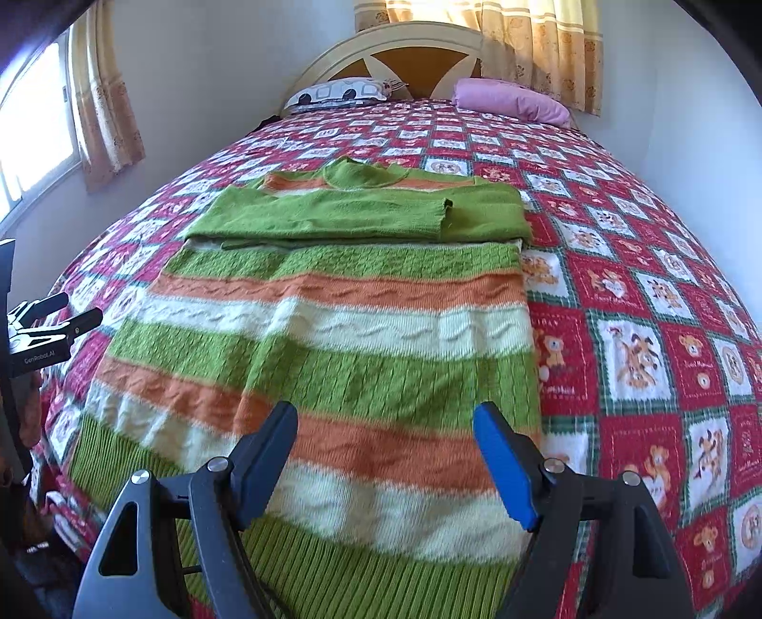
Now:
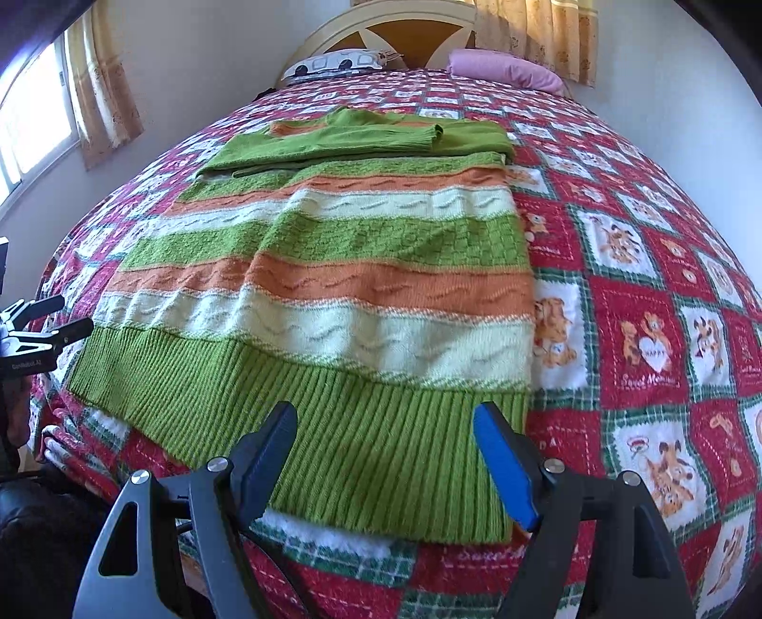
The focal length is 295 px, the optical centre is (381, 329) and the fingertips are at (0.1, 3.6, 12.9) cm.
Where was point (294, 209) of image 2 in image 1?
[282, 333]
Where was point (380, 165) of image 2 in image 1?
[380, 261]
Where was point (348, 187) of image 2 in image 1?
[344, 296]
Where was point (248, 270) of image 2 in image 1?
[236, 413]
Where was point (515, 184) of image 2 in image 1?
[533, 286]
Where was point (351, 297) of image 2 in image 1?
[347, 471]
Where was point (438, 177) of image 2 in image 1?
[446, 286]
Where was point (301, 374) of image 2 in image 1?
[300, 540]
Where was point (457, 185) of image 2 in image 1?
[469, 305]
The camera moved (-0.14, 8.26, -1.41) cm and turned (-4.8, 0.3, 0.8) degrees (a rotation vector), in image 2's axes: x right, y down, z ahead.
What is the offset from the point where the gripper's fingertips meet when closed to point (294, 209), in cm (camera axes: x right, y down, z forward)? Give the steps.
Match in image 1: (282, 333)
Lens distortion: too large to triangulate
Estimated depth: about 21.5 cm
Right of the camera: about -7.0 cm
Down from the camera: about -9.6 cm
From the fingertips = (right, down, depth) - fingertips = (-7.0, -9.6, 21.5) - (0.1, 3.6, 12.9) = (-7.1, -13.2, 8.6) cm
Is that point where the fingertips would close? no
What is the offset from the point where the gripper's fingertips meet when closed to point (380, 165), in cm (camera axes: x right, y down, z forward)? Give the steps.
Match in image 1: (380, 261)
Lens distortion: too large to triangulate
Estimated depth: about 26.3 cm
Right of the camera: about -0.1 cm
Down from the camera: about -16.5 cm
From the fingertips = (right, down, depth) - fingertips = (-0.1, -16.5, 26.3) - (0.1, 3.6, 12.9) = (-0.2, -20.1, 13.4) cm
Is that point where the fingertips would close? no
